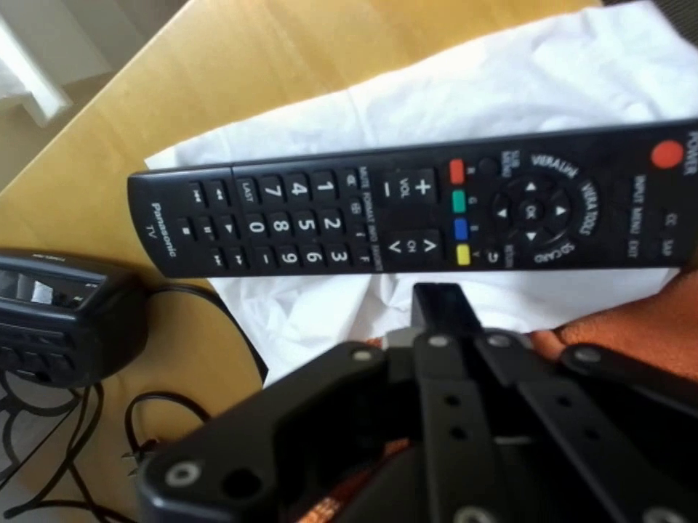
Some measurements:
distance camera to the crumpled white sheet at (319,117) (inches) ... 8
black remote visible ... yes
